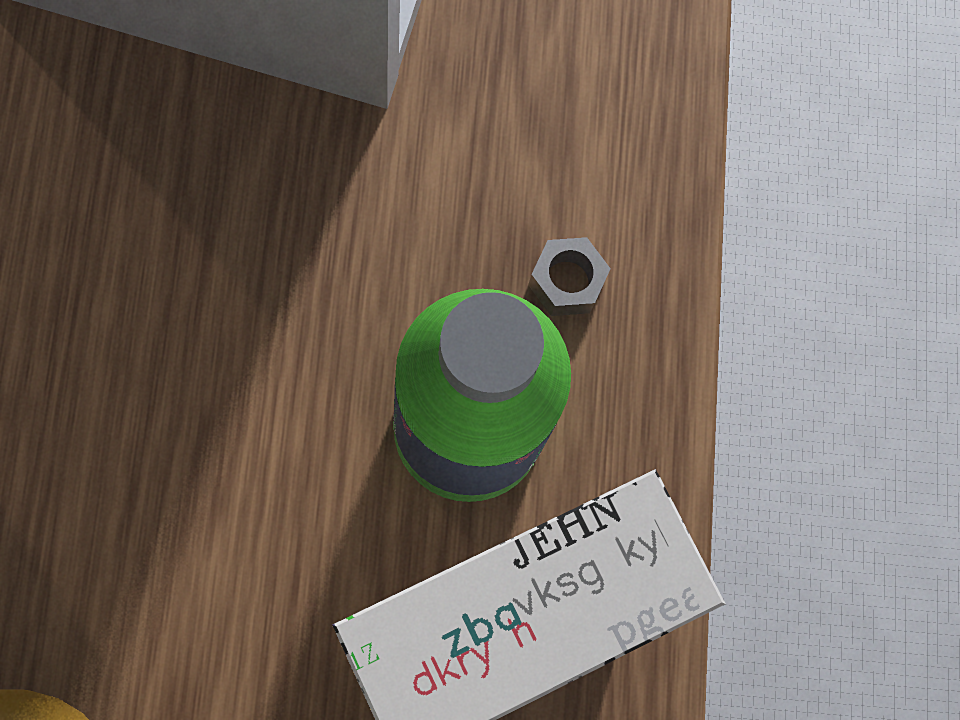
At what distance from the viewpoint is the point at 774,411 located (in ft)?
4.676

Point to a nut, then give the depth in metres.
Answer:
(575,255), 0.542 metres

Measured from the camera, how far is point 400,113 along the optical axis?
1.841 feet

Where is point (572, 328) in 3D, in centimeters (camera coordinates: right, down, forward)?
(3.5, -1.2, 54.4)

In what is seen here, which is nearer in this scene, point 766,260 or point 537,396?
point 537,396

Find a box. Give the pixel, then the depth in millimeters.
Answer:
(532,611), 351 millimeters

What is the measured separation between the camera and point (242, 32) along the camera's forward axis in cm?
53.2

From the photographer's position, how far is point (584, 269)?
1.799 ft

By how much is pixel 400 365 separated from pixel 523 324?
0.161ft

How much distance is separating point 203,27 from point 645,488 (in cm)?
27.7

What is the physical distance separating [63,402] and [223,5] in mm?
154

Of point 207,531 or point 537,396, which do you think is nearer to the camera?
point 537,396

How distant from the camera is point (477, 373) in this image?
0.414m

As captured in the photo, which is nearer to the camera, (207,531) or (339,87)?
(207,531)

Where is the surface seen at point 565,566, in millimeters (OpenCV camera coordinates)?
(21, 51, 354)

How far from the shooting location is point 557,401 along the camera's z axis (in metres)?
0.446

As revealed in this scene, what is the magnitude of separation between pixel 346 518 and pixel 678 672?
0.131 metres

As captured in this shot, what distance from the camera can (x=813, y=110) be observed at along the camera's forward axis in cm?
151.0

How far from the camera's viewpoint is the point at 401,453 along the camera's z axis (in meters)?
0.516
